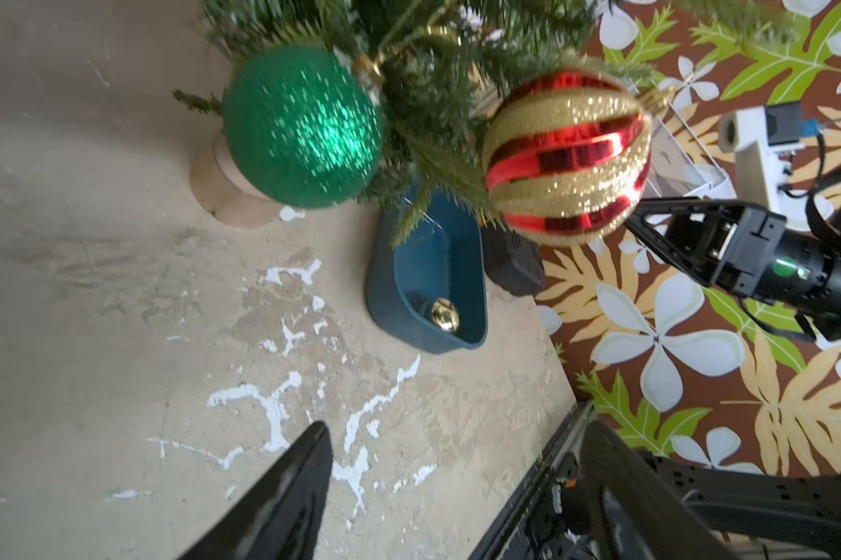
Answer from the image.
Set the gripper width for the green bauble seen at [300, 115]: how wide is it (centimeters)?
about 5.1 cm

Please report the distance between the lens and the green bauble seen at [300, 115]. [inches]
about 4.5 in

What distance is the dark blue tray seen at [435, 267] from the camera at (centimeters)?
about 53.8 cm

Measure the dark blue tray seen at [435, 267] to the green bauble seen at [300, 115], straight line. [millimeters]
about 429 mm

